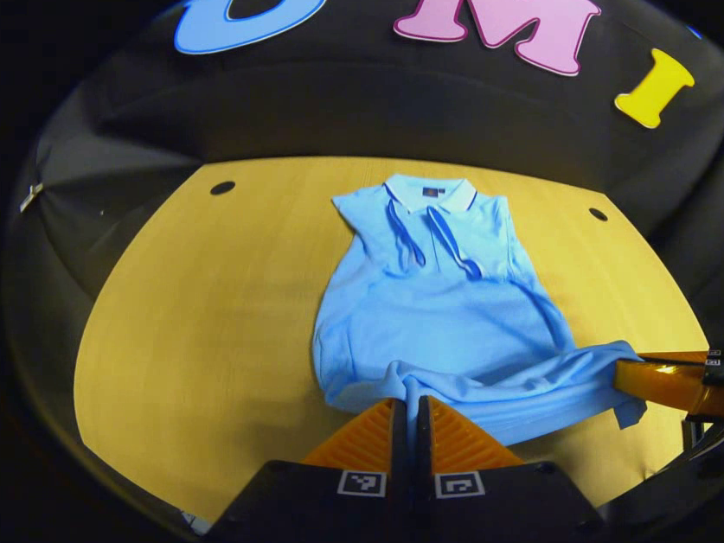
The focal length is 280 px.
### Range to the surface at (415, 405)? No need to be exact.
Approx. 5 inches

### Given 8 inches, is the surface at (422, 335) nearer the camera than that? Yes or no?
No

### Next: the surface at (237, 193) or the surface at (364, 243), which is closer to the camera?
The surface at (364, 243)

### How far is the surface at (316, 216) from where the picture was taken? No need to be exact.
Approx. 17 inches

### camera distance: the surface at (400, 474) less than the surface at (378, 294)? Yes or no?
Yes

